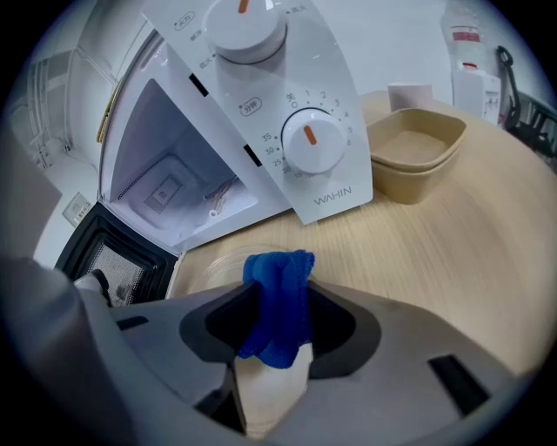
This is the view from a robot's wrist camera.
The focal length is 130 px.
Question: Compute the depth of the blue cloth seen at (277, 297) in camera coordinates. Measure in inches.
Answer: Roughly 3.3 in.

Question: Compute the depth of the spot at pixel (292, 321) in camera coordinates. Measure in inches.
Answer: Roughly 3.1 in.

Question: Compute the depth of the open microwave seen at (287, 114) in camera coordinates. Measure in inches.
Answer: Roughly 2.7 in.

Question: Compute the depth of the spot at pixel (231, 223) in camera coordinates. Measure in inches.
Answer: Roughly 7.8 in.

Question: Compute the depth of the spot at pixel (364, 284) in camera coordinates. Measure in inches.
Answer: Roughly 3.8 in.

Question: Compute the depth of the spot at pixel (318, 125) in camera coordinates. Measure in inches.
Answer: Roughly 2.4 in.

